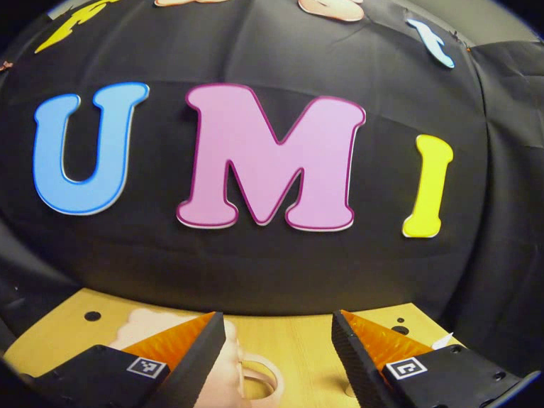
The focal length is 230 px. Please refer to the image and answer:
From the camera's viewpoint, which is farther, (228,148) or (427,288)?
(427,288)

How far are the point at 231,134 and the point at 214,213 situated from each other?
173 millimetres

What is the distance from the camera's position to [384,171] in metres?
0.46

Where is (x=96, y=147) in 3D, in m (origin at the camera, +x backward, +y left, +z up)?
(-0.360, 0.367, 0.137)

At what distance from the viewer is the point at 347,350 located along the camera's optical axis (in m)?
0.10

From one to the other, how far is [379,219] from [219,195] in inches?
14.06

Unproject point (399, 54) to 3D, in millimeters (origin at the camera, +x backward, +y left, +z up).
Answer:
(-434, -348, 489)

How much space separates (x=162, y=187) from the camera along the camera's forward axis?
412 mm

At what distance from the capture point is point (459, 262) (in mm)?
585

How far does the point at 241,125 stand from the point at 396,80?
41.7cm

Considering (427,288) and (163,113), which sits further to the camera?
(427,288)

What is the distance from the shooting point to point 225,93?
0.38 metres

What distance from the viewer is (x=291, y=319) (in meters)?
0.53

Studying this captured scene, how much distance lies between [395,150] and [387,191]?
0.11 meters

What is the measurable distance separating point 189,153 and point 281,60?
0.29 metres

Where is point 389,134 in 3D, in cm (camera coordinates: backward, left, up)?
(-44.7, -26.1, 18.1)

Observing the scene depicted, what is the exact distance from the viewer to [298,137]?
41.5 centimetres

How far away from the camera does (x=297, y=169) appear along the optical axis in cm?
43.1

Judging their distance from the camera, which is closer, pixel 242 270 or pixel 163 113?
pixel 163 113

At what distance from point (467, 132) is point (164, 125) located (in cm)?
83.4

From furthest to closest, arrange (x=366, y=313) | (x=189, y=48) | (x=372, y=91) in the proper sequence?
1. (x=366, y=313)
2. (x=372, y=91)
3. (x=189, y=48)

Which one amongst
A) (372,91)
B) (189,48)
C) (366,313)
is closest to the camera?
(189,48)

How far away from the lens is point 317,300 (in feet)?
1.81
